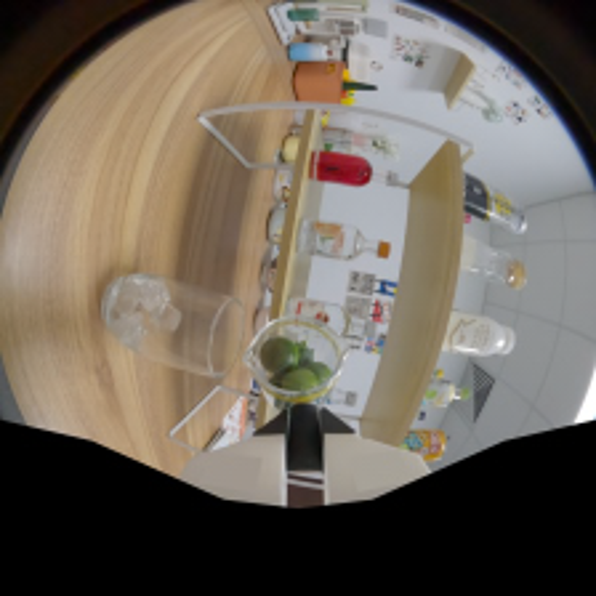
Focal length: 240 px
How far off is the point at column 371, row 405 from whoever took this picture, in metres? about 0.382m
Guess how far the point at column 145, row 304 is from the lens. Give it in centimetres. about 14.3cm
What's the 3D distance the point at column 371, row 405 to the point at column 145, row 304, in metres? about 0.393m
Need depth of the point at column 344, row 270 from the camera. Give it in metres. about 2.006m
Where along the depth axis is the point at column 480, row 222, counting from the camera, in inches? about 67.8in
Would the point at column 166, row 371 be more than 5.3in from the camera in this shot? yes
